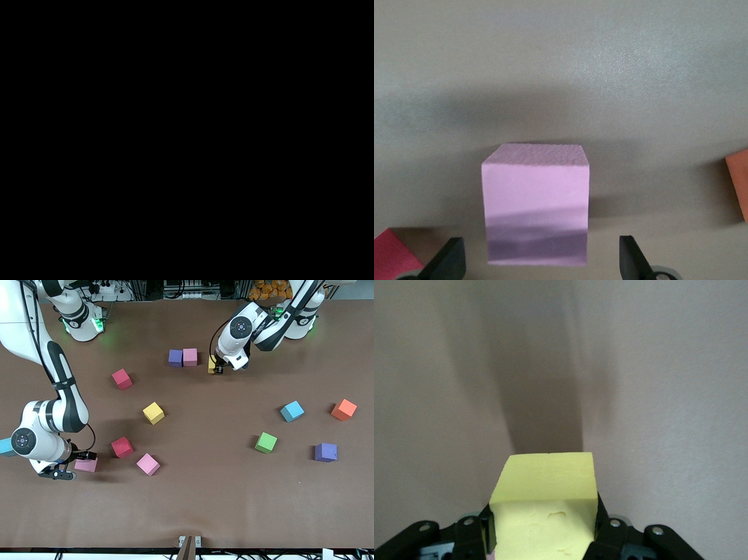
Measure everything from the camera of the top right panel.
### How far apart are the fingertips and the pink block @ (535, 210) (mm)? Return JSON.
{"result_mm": 28}

